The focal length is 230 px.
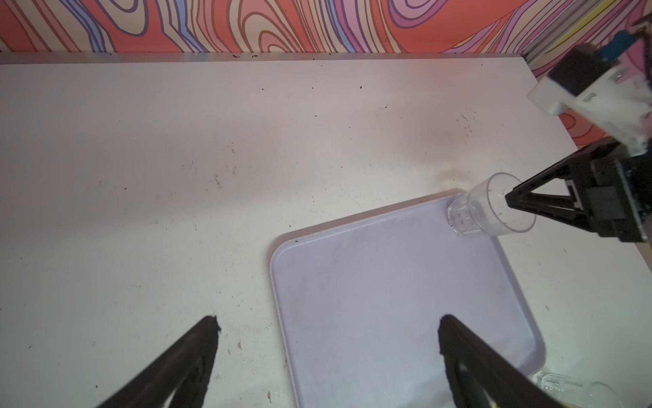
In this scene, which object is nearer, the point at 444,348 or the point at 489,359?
the point at 489,359

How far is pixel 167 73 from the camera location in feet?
1.168

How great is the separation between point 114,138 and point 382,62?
47.8cm

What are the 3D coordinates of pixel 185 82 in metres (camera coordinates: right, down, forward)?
(-0.225, -0.173, 0.358)

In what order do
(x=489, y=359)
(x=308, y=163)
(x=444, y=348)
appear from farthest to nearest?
(x=308, y=163) > (x=444, y=348) > (x=489, y=359)

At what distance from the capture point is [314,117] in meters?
0.395

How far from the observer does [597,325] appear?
0.403m

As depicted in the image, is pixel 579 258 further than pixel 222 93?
Yes

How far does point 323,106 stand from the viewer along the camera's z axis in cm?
40.7

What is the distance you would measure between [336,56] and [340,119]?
15.9 centimetres

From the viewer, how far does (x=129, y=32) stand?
34.7 cm

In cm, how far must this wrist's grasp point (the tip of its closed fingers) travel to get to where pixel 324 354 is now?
23.2

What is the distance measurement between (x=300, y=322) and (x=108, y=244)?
0.810 ft

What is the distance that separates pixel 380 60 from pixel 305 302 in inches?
18.14

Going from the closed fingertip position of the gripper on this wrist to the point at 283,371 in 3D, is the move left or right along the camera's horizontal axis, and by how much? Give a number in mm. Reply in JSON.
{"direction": "left", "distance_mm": 53}

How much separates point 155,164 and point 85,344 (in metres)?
0.202

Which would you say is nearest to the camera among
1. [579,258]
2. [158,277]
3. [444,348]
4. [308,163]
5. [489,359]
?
[489,359]

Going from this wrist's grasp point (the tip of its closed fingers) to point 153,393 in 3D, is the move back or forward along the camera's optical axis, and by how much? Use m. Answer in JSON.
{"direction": "back", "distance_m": 0.031}

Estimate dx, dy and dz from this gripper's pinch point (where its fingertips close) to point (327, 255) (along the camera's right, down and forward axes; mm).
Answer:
(-1, 22, 231)

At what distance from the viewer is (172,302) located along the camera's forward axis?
0.268 m

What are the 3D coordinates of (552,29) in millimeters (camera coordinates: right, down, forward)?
(582, -413, 590)

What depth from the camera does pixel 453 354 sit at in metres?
0.084

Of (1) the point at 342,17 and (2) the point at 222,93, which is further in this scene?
(1) the point at 342,17

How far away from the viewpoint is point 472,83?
52.9 cm

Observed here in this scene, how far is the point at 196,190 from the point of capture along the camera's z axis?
31.3cm

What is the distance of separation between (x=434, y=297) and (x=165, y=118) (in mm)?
470

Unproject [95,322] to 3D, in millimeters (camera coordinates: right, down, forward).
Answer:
(-253, 124, 247)
